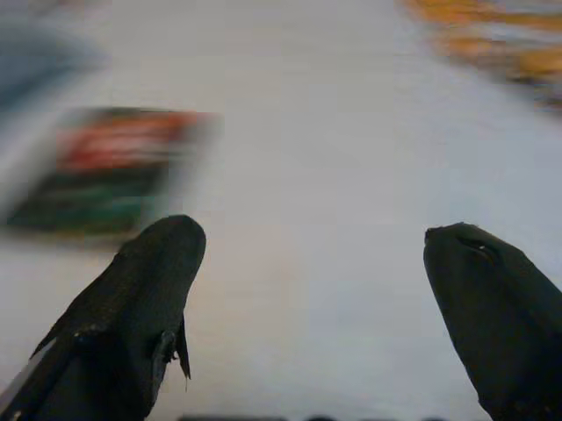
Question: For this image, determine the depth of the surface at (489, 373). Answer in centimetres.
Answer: 7.3

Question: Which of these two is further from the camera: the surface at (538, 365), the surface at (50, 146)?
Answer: surface at (50, 146)

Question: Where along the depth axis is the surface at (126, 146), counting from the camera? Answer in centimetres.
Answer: 37.1

